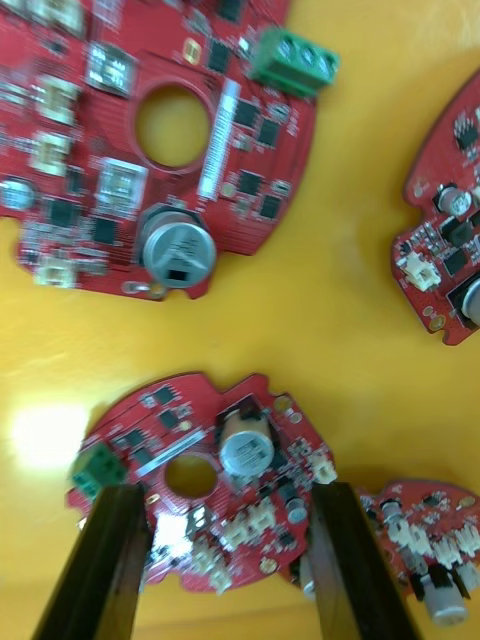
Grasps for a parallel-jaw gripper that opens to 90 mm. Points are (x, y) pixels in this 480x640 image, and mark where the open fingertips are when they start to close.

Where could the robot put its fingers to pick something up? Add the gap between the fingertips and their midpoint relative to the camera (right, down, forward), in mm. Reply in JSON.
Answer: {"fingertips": [[106, 276], [242, 210]], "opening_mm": 39, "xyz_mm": [-14, -17, 102]}

